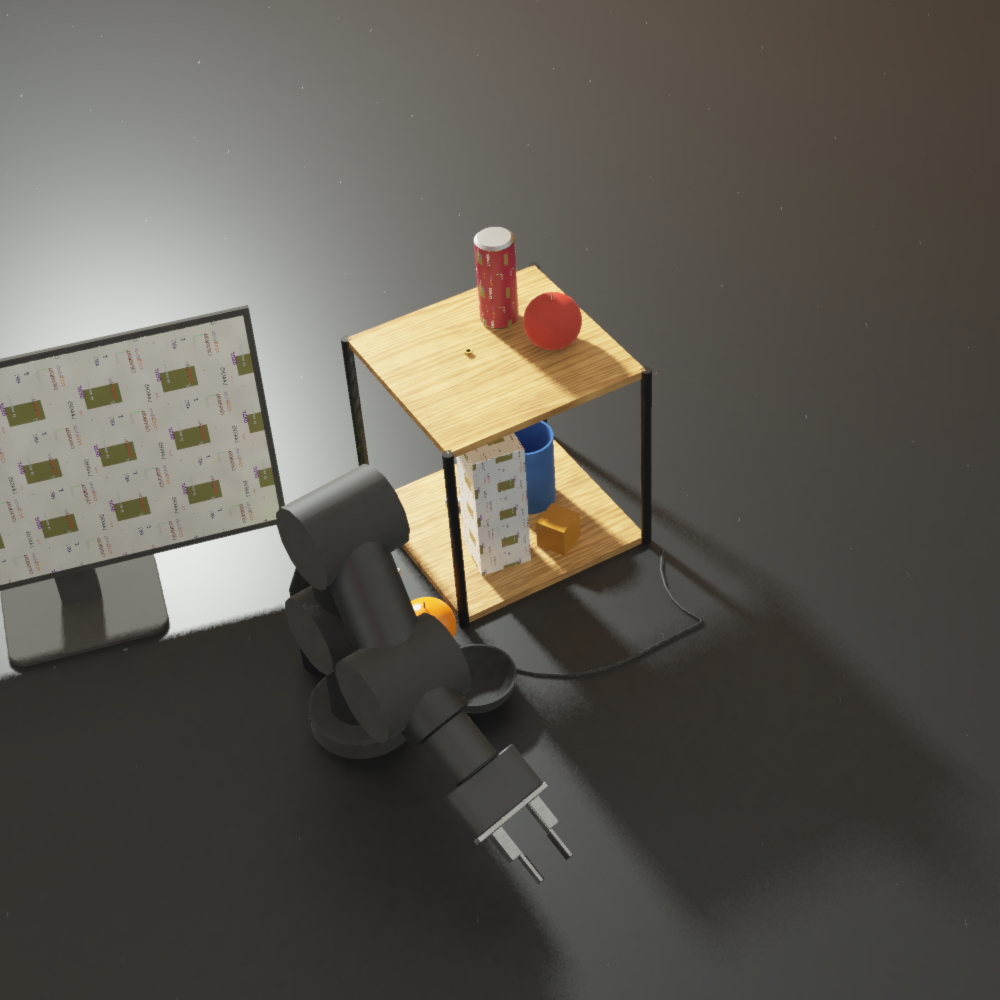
From where the picture was taken, the box at 495,504 is about 2.44 m away.
The z-distance from the camera to the cube at 558,529 is 2.51 m.
Measured from the camera, the farther of the surface at 123,335 and the surface at 899,160 is the surface at 899,160.
